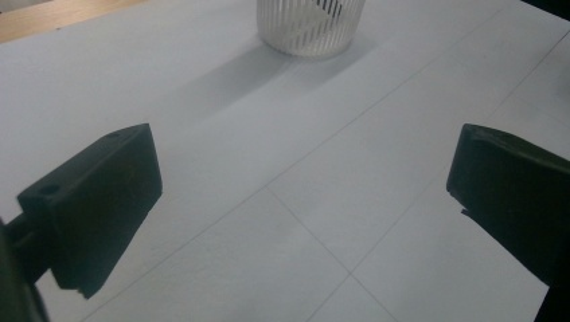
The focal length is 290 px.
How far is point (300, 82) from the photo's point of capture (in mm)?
315

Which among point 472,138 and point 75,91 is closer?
point 472,138

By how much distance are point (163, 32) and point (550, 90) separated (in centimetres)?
47.1

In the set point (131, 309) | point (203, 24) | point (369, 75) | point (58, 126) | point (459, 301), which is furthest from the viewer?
point (203, 24)

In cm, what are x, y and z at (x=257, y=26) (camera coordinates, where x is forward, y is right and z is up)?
(36.4, -3.5, 16.9)

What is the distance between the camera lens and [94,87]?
280 mm

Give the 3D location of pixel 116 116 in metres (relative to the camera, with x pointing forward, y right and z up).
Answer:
(0.264, -0.154, 0.041)

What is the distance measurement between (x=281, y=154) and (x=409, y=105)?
157mm

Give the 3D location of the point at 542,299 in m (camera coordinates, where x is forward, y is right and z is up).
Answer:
(0.213, 0.189, -0.102)

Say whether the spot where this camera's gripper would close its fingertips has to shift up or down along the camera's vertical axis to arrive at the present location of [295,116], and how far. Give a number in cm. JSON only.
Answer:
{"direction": "up", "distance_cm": 4.0}

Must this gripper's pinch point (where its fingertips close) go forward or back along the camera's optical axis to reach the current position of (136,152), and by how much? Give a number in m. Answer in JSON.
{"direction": "back", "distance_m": 0.033}

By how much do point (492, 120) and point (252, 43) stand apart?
28.2 cm

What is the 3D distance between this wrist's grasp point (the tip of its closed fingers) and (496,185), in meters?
0.061

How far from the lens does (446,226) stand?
0.781 feet

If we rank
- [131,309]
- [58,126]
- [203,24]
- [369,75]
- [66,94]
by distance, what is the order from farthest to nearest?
[203,24]
[369,75]
[66,94]
[58,126]
[131,309]

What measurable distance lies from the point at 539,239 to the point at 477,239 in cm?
20.1

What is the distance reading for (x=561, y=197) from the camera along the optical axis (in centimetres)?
6.0

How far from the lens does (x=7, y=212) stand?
0.672ft

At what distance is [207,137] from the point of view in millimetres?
262

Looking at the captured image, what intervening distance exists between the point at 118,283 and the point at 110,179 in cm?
15.9

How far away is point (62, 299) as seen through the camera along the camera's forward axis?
17.9 centimetres

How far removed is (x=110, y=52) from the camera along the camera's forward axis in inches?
12.19

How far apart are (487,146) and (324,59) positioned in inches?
11.41

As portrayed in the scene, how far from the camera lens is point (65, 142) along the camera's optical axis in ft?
0.795

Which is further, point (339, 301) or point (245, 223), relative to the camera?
point (245, 223)

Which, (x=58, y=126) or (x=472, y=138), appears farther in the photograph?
(x=58, y=126)

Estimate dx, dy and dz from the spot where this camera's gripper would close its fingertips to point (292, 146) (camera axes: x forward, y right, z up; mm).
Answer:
(159, 2, 8)
